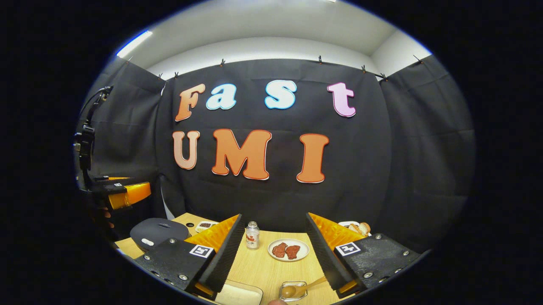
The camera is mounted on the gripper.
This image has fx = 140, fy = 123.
The direct distance between the small bottle at x=252, y=235 and pixel x=275, y=140 works out to fifty-three centimetres.
In the depth comparison of pixel x=272, y=194 and the small bottle at x=252, y=235, the closer one is the small bottle at x=252, y=235.
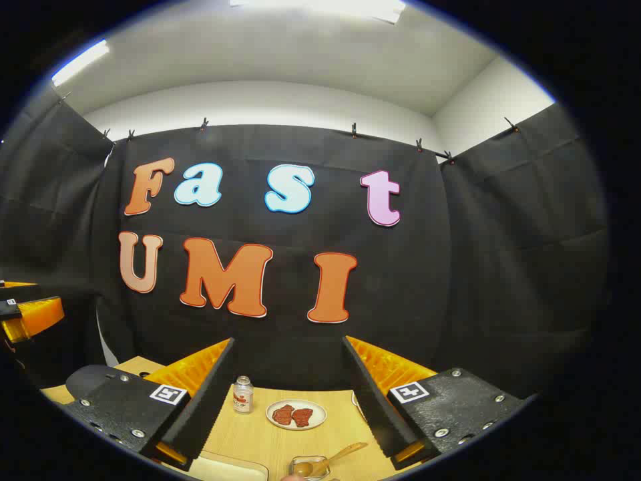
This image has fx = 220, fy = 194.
The direct distance between pixel x=339, y=92 and the bottle at x=242, y=394 works out to two hundred fourteen centimetres.
In the depth comparison of pixel x=208, y=268 and the bottle at x=242, y=394, the closer one is the bottle at x=242, y=394.
